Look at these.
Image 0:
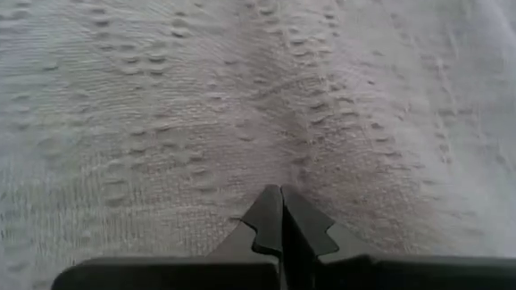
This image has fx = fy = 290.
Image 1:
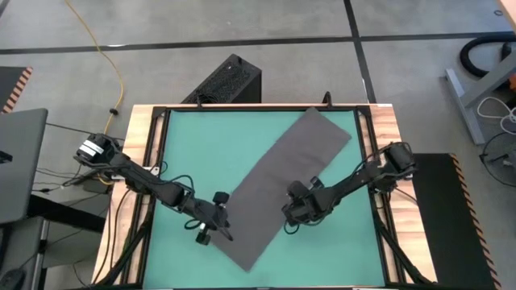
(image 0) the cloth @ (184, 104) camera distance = 12.7 cm.
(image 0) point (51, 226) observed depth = 10.4 cm.
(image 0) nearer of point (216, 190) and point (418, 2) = Point (216, 190).
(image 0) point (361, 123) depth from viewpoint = 13.8 cm.
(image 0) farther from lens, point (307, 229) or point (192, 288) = Point (307, 229).
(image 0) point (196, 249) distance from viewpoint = 11.0 cm.
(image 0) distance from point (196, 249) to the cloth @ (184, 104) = 6.2 cm.
